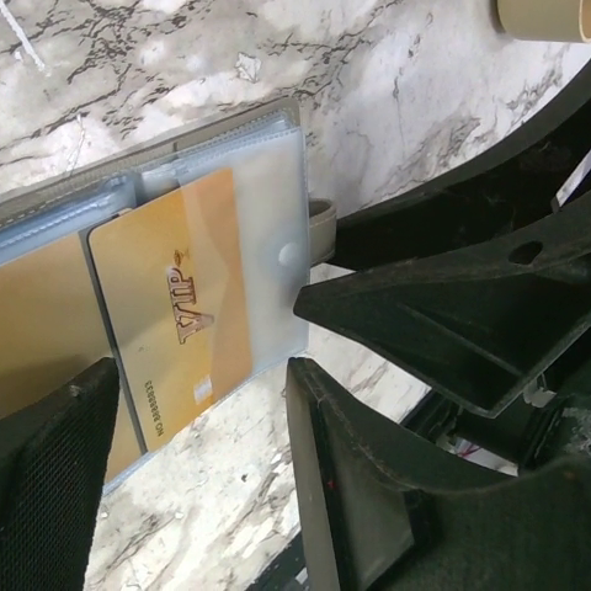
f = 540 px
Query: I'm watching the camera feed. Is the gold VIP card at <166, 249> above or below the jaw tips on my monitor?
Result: Above
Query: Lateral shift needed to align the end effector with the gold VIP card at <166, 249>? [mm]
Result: Left 11 millimetres
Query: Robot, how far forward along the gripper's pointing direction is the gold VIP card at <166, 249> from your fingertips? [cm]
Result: ~3.4 centimetres
